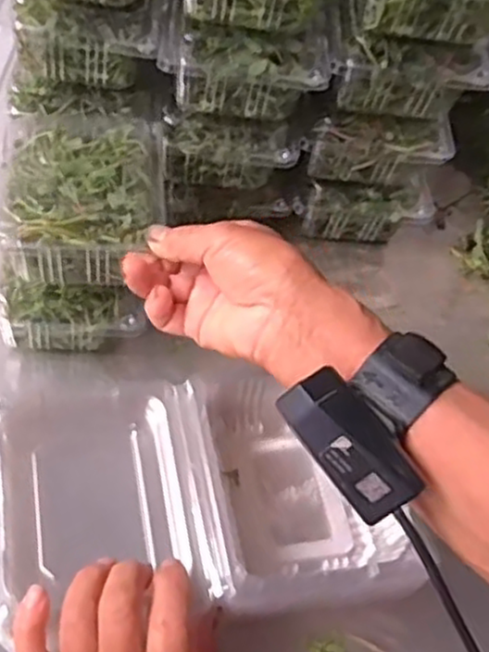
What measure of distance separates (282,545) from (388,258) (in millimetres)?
304

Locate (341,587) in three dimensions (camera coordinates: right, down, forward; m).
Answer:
(0.049, 0.138, 0.389)

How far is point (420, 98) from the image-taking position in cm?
53.7

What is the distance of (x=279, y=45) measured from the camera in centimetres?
51.8

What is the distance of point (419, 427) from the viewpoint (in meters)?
0.355

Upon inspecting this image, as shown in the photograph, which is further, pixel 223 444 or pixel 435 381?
pixel 223 444

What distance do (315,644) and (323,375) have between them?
0.601 feet

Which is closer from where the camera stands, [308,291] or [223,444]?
[308,291]

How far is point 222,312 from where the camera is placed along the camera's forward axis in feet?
1.339

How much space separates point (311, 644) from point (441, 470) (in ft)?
0.507

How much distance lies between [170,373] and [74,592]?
212 millimetres

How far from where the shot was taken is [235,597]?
376mm

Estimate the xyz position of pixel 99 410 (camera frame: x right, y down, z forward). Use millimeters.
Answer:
(-88, 52, 432)

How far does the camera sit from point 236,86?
0.509m

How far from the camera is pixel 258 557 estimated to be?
425 millimetres

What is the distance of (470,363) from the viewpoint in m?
0.584

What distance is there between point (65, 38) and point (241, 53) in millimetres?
118

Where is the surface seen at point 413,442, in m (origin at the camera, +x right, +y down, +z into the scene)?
(0.078, 0.055, 0.355)

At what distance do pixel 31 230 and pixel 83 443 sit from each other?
0.443 feet

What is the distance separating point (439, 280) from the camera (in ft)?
2.102
